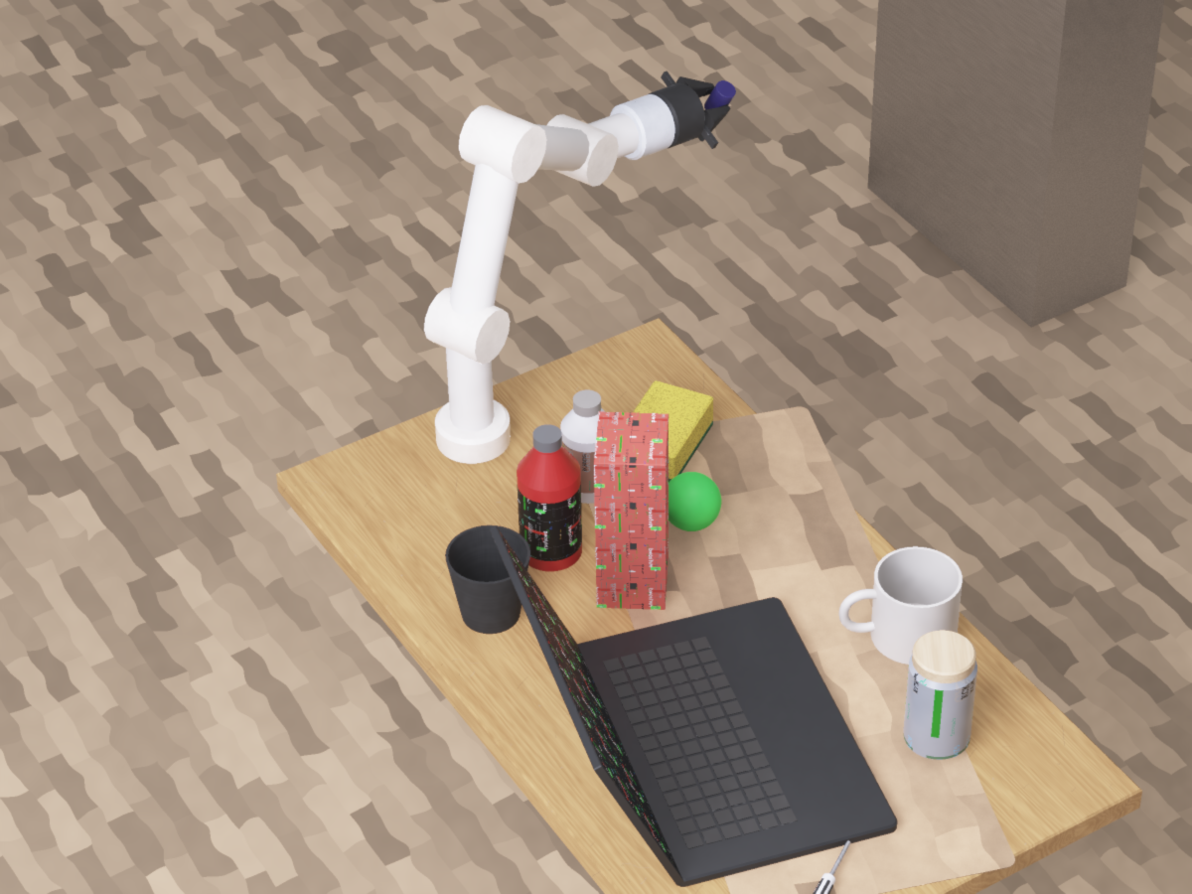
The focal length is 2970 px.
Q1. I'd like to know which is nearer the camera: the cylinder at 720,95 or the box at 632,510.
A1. box

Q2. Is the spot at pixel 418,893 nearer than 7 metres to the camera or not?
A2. yep

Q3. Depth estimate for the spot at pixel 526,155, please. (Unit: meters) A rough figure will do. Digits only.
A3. 3.1

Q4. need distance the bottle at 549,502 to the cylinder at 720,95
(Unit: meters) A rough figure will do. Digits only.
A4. 0.6

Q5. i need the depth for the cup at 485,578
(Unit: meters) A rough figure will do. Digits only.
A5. 3.1

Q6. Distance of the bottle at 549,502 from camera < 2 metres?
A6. nope

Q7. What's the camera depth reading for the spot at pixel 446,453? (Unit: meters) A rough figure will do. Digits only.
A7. 3.3

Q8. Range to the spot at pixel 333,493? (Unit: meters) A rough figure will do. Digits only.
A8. 3.2

